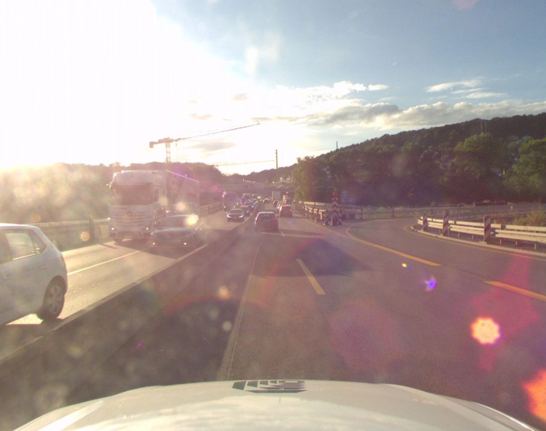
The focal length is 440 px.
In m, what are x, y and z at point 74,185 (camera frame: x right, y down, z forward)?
(-23.17, -3.42, 50.88)

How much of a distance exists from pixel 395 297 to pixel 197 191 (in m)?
30.9

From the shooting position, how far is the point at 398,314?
6658mm

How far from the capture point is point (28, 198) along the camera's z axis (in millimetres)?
35446

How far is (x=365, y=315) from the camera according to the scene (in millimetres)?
6557

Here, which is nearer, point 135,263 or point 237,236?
point 135,263

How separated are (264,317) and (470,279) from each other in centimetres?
562

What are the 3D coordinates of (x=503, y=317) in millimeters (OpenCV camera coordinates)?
(3264, 1433, 6378)

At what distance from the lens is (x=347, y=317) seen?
6465mm

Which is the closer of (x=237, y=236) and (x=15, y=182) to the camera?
(x=237, y=236)

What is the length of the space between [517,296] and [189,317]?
5775mm

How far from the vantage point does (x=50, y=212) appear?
35.4 meters

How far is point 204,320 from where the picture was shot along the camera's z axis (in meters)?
6.40

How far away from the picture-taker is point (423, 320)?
20.9 ft

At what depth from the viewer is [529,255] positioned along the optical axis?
15.0 m

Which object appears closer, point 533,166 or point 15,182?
point 533,166

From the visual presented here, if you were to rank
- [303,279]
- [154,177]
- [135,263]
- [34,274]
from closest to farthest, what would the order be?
1. [34,274]
2. [303,279]
3. [135,263]
4. [154,177]

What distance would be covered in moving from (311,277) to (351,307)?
3.36 meters

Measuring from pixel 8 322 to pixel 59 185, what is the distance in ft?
152

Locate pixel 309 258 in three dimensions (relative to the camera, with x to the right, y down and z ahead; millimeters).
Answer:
(1222, 1406, 14884)

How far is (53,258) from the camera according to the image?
21.3 feet

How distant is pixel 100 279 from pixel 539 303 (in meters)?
9.19

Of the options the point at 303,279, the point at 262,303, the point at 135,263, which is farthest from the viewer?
the point at 135,263
